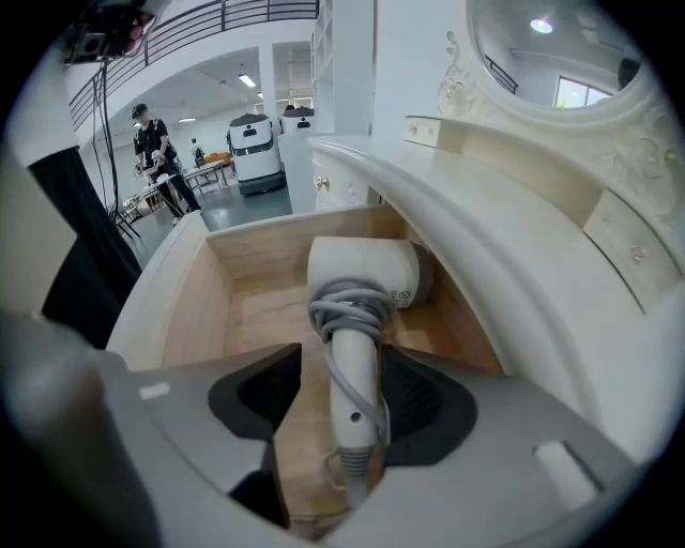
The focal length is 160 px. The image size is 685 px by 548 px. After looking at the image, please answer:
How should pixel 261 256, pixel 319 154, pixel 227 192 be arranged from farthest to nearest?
pixel 227 192
pixel 319 154
pixel 261 256

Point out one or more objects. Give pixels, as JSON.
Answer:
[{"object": "white hair dryer", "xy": [360, 284]}]

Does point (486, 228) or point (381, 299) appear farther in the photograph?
point (381, 299)

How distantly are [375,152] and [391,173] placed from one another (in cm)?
10.1

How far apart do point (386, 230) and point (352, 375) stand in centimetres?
18.9

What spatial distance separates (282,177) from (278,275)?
95.33 inches

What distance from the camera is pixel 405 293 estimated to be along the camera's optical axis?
0.151 meters

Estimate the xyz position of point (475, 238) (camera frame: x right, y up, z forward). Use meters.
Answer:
(0.062, 0.015, 0.063)

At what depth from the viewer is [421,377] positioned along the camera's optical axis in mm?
53

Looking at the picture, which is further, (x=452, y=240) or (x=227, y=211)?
(x=227, y=211)

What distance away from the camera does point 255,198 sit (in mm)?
1987

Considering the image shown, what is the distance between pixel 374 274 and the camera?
145mm

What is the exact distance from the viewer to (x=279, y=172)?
203.7 centimetres

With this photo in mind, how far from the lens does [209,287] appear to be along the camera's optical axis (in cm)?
14.8

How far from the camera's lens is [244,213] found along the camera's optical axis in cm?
170.6

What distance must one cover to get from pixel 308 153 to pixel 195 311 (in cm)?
115.4

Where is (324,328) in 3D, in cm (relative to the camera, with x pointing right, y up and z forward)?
(-1.3, -4.1, 10.9)

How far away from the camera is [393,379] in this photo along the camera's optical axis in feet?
0.239
